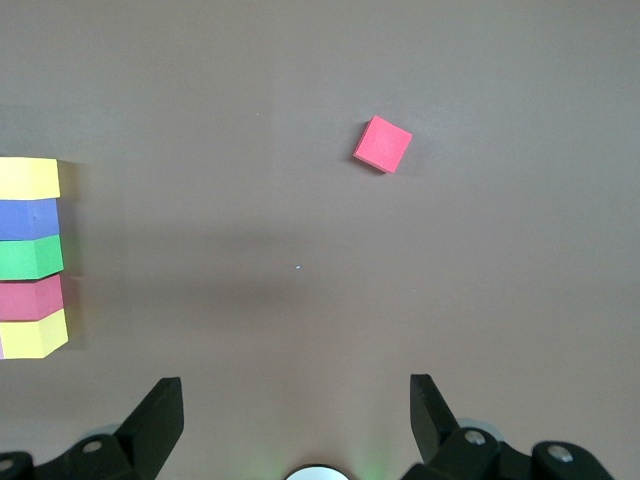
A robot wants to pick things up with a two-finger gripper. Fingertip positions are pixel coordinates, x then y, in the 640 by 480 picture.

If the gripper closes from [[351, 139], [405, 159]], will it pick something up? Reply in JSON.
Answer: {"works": true}

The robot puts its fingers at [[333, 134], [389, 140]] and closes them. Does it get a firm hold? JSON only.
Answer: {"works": false, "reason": "finger_hits_object"}

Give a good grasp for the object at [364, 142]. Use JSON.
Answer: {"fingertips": [[355, 133], [404, 159]]}

